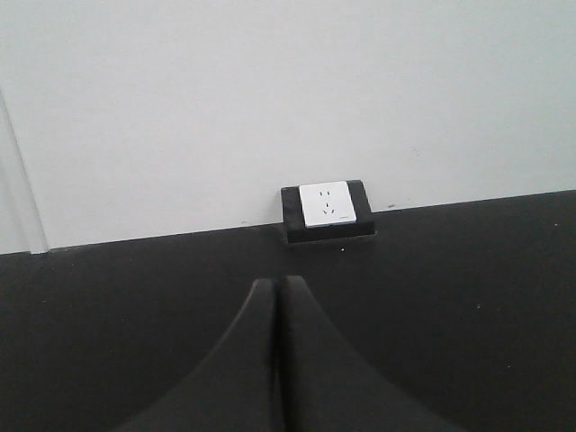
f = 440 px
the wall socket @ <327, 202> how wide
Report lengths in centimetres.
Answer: 8.4 centimetres
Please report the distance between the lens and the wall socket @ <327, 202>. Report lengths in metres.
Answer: 0.762 metres
